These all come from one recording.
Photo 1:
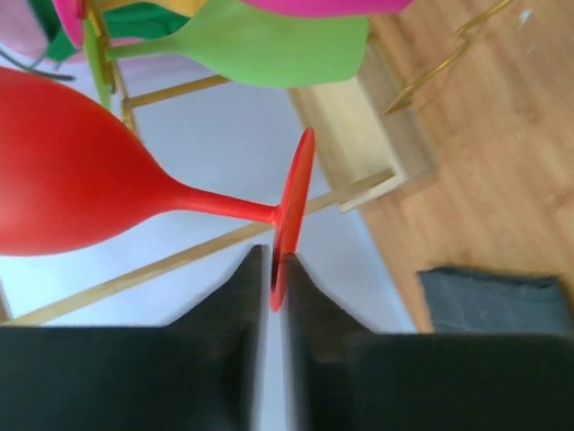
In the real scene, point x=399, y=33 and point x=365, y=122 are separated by 16.2cm, point to point.
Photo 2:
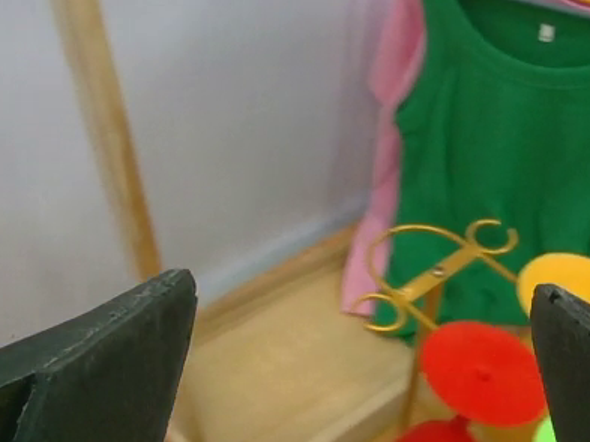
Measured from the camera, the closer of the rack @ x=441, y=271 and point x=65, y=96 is the rack @ x=441, y=271.
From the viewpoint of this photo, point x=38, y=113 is 58.4cm away.
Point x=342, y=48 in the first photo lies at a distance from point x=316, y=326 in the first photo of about 22.5cm.
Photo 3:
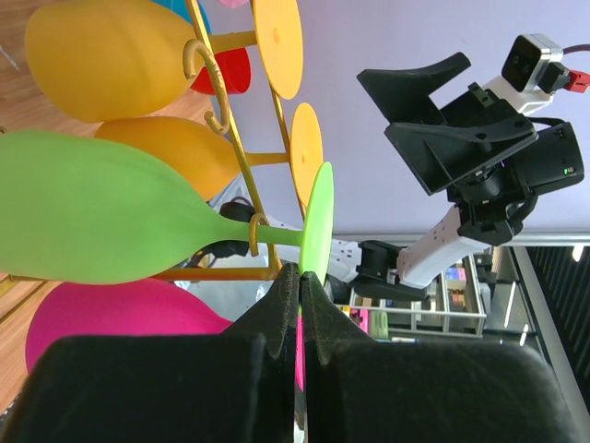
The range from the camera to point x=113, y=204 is 16.4cm.
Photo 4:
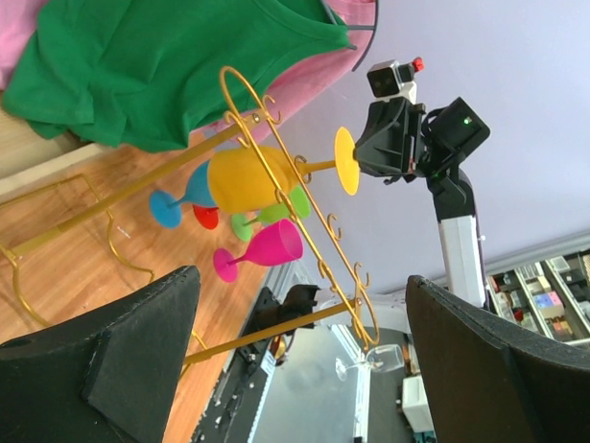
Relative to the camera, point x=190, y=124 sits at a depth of 63.7cm.
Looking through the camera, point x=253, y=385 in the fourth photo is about 72.3cm away.
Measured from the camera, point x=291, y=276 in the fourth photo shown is 102.3cm away.
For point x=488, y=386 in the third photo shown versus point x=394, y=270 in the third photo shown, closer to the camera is point x=488, y=386 in the third photo shown.
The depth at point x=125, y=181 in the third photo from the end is 40.0cm.
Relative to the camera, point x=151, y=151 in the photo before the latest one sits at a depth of 26.5cm.
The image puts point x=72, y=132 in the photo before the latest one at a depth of 45.2cm.
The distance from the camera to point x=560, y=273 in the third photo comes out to 384.9cm.
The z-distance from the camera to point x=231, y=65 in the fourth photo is 59.1cm.
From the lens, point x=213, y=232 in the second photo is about 81.2cm away.
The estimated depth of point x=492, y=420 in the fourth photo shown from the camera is 7.7cm.
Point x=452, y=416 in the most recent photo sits 9.7cm from the camera.
